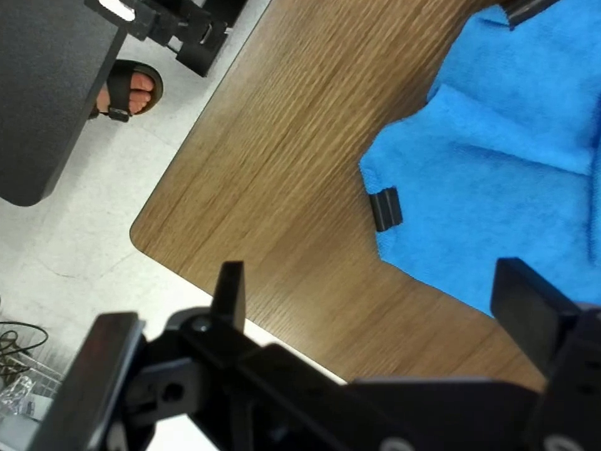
Input: Is it more than 6 inches from the camera to the spot at (213, 105)? Answer yes or no.
Output: Yes.
Input: Camera-to-spot at (502, 243) range?
Output: About 13.9 inches.
Input: How far is the spot at (213, 105) from the spot at (110, 157)?
Output: About 33.9 inches.
